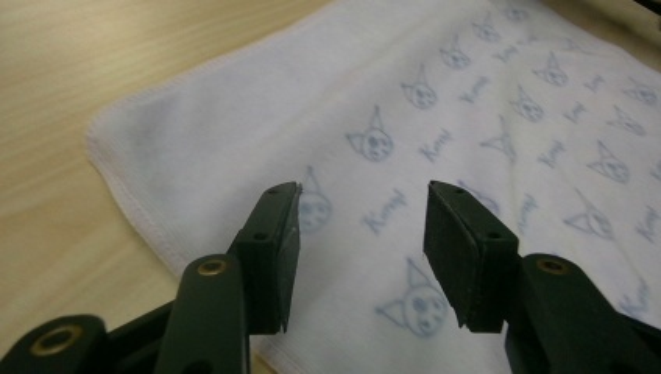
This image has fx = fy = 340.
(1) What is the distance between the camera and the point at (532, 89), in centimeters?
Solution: around 23.6 cm
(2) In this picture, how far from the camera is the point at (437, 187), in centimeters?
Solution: around 9.6 cm
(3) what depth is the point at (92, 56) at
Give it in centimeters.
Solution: around 16.8 cm
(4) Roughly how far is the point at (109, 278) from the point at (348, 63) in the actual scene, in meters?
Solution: around 0.165 m
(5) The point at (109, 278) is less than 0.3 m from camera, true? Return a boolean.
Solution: true
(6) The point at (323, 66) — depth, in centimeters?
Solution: around 20.1 cm
